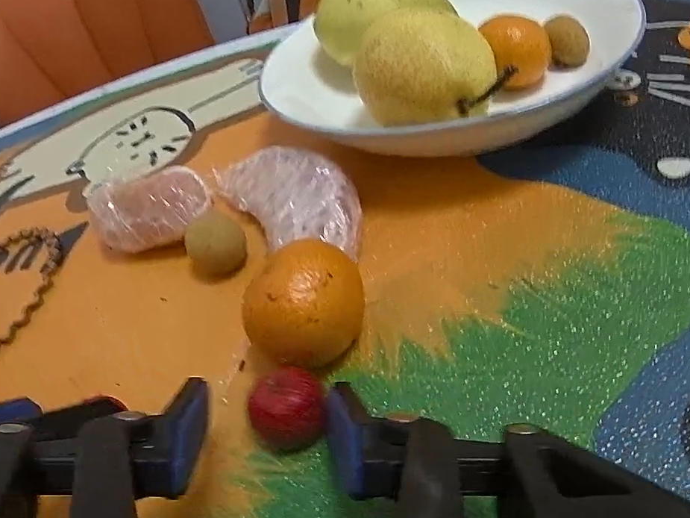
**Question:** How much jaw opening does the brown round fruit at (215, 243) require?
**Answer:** Approx. 2.8 centimeters

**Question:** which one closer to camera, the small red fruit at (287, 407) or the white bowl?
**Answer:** The small red fruit

